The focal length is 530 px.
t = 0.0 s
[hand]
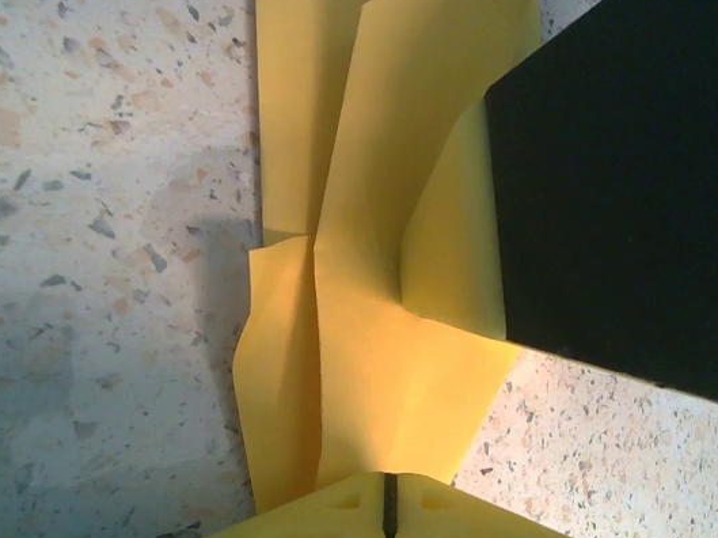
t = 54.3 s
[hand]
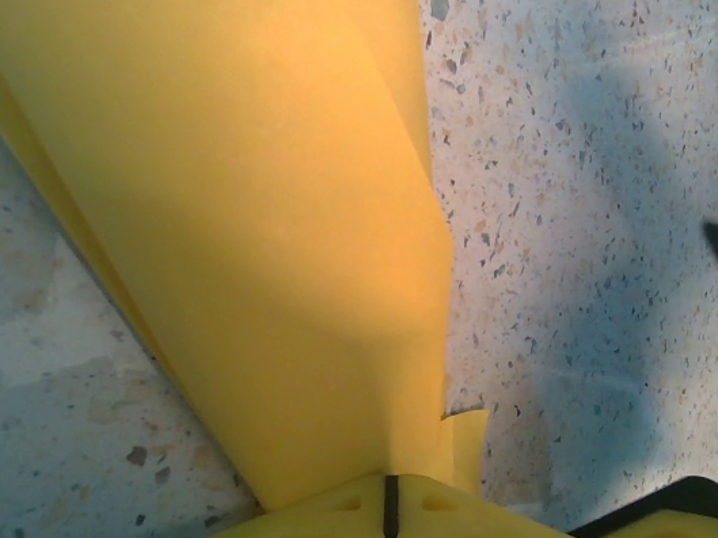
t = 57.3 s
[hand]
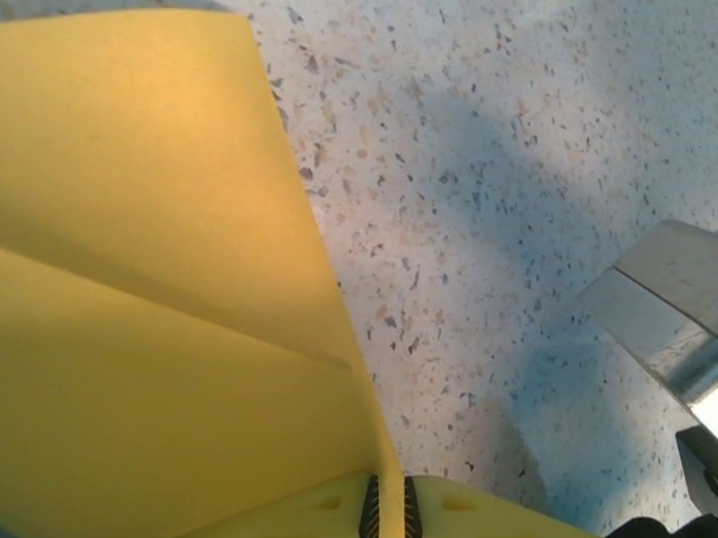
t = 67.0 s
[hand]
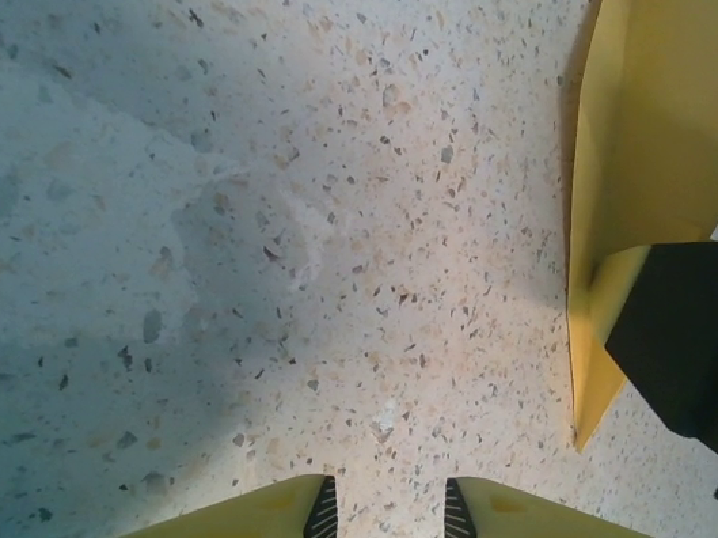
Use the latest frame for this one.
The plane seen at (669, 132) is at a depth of 0.186 metres.
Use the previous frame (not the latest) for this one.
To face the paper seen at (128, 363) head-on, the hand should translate 0.034 metres left and 0.036 metres up.
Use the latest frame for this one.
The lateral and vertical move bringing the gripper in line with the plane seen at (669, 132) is 0.098 metres right and 0.043 metres up.
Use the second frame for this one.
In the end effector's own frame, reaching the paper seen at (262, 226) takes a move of 0.017 metres left, 0.051 metres up and 0.002 metres back.
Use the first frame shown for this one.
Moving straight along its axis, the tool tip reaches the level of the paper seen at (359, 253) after 0.029 metres.
